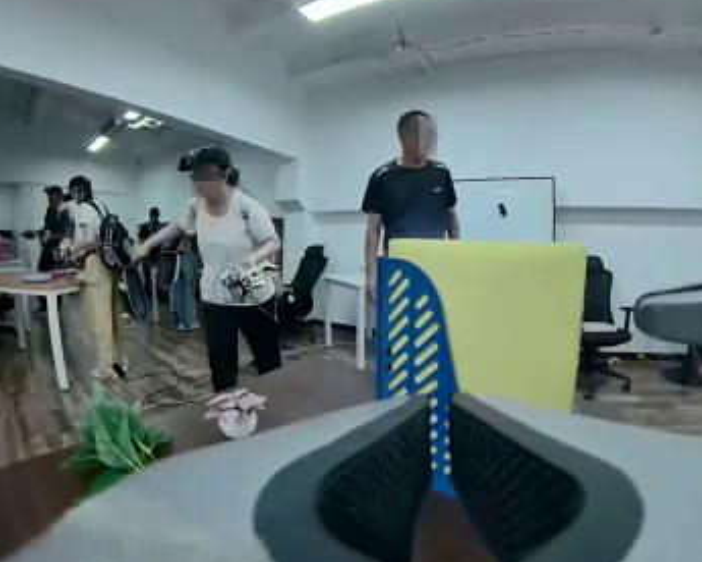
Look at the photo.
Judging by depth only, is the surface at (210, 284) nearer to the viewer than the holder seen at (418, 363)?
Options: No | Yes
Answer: No
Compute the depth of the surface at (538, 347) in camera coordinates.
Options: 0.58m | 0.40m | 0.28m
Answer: 0.28m
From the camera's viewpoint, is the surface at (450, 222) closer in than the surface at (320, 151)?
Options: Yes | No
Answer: Yes
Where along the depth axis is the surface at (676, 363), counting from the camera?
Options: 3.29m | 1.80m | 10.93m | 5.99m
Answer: 1.80m
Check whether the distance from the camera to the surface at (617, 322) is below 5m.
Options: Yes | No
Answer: Yes
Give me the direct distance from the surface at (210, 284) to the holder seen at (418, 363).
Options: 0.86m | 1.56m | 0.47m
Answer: 1.56m
